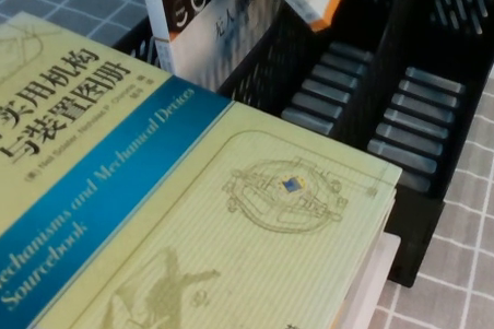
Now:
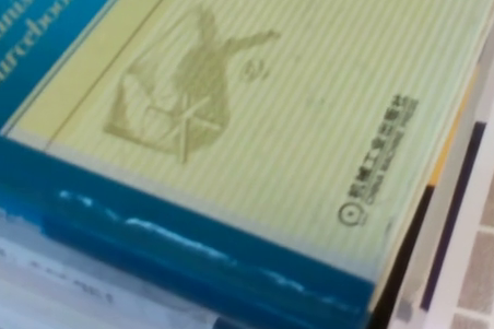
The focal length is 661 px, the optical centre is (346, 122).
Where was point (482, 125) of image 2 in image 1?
out of view
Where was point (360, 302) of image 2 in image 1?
out of view
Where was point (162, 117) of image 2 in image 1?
[136, 328]
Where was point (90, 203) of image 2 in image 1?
out of view
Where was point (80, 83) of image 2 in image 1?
[83, 298]
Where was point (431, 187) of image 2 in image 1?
out of view
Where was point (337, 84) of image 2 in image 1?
[253, 314]
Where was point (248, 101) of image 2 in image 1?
[194, 321]
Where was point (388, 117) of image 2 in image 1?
out of view
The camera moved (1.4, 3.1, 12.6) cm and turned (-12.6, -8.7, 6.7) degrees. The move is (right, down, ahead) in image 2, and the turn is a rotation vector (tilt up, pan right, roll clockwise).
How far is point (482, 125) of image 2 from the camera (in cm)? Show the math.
Match in image 1: out of view, so can't triangulate
Depth by eye ≈ 26.7 cm
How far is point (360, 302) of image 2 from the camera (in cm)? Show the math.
Match in image 1: out of view, so can't triangulate
Depth by eye ≈ 15.3 cm
